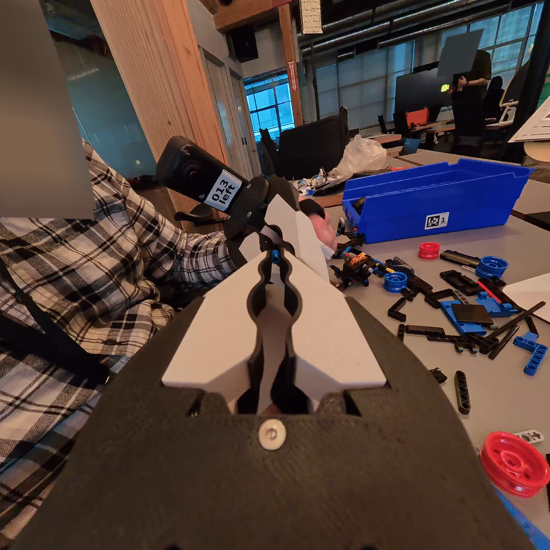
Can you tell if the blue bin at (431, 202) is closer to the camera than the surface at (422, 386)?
No

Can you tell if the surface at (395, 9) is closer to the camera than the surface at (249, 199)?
No

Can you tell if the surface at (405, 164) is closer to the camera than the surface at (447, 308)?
No

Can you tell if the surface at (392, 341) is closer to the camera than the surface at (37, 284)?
Yes

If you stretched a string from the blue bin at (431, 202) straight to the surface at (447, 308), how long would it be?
Around 0.245 m

